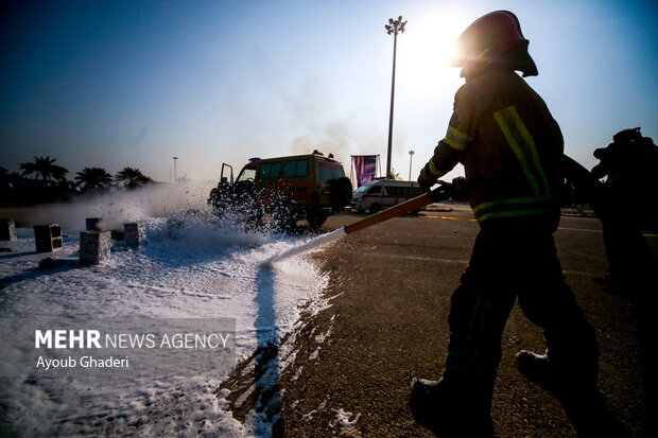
- the surface at column 539, row 263 distance to camera: 1.33 m
- depth of the protective jacket at column 503, row 149: 1.37 m
- straight-line distance the black trousers at column 497, row 295 to the silhouetted person at column 629, row 242: 0.78 m
- Euclidean distance the firefighter's helmet at column 494, row 45 to the surface at column 508, row 269: 1.13 m
- farthest of the black trousers at column 497, row 295 and the firefighter's helmet at column 494, row 45: the firefighter's helmet
